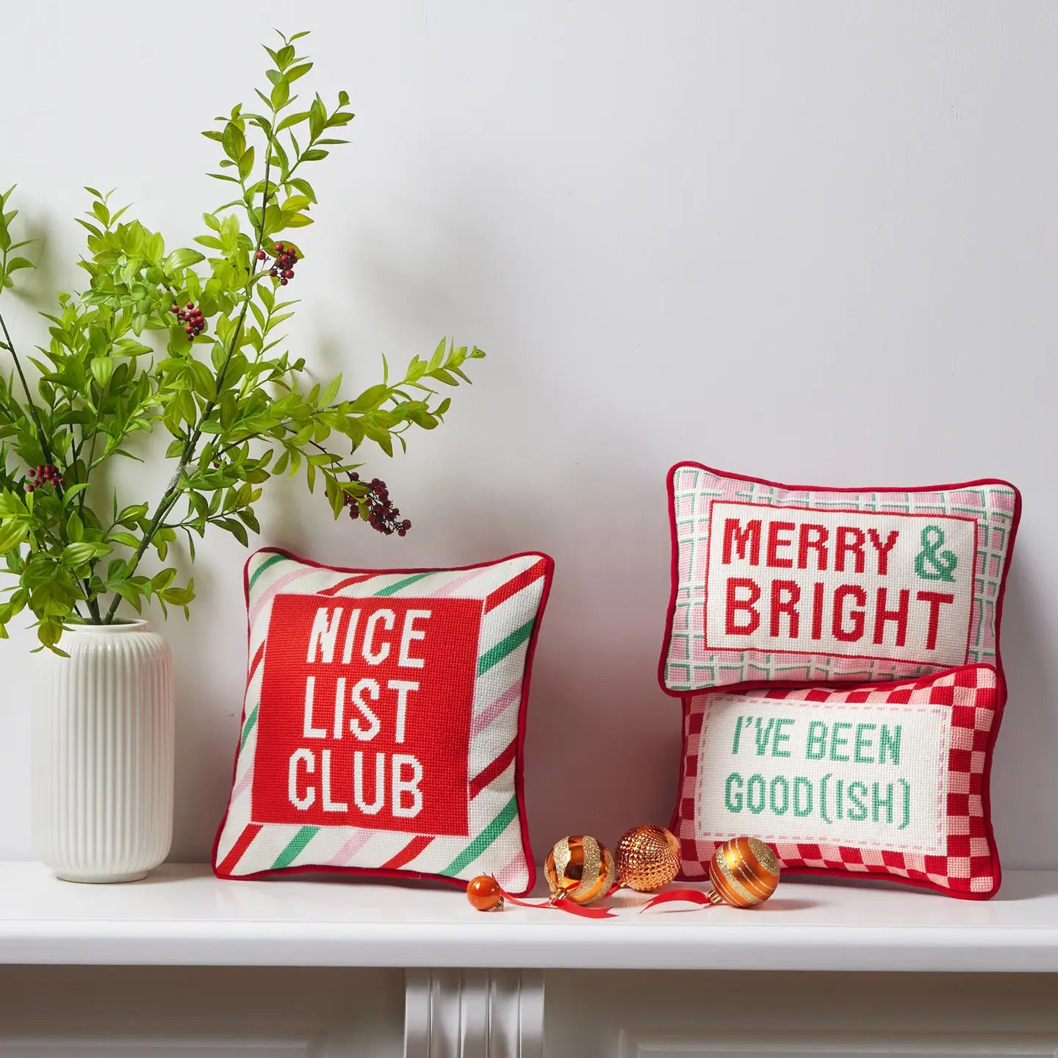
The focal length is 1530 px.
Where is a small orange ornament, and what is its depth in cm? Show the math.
Position in the image: (743, 873)
Edge pixels: (709, 901), (771, 848)
Span in the image = sqrt((771 - 709)**2 + (901 - 848)**2) = 82 px
Physical span ~ 6.7 cm
Distance from the camera = focal length * physical span / span in the image = 1530 * 6.7 / 82 = 125.0 cm
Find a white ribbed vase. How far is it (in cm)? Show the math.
Position in the image: (103, 752)
Edge pixels: (98, 882), (109, 625)
Span in the image = sqrt((109 - 98)**2 + (882 - 625)**2) = 257 px
Physical span ~ 22.4 cm
Distance from the camera = focal length * physical span / span in the image = 1530 * 22.4 / 257 = 133.4 cm
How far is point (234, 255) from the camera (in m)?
1.365
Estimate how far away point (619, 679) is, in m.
1.476
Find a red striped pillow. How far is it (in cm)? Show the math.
Position in the image: (384, 719)
Edge pixels: (317, 868), (454, 570)
Span in the image = sqrt((454 - 317)**2 + (868 - 570)**2) = 328 px
Physical span ~ 28.5 cm
Distance from the camera = focal length * physical span / span in the image = 1530 * 28.5 / 328 = 132.9 cm
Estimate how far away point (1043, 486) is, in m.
1.488
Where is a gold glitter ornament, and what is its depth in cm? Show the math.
Position in the image: (579, 870)
Edge pixels: (547, 879), (613, 859)
Span in the image = sqrt((613 - 547)**2 + (879 - 859)**2) = 69 px
Physical span ~ 5.7 cm
Distance from the camera = focal length * physical span / span in the image = 1530 * 5.7 / 69 = 126.4 cm
